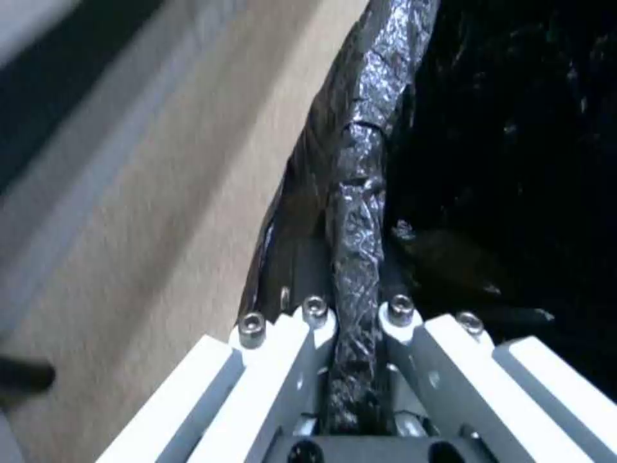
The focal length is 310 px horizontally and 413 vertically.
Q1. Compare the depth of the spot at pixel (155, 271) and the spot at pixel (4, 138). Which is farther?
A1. The spot at pixel (155, 271) is the more distant one.

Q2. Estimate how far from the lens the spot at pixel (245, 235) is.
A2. Its depth is about 0.446 m.

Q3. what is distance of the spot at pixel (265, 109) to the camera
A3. Roughly 0.519 m from the viewpoint.

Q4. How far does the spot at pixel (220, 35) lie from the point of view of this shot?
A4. Maybe 0.546 m.

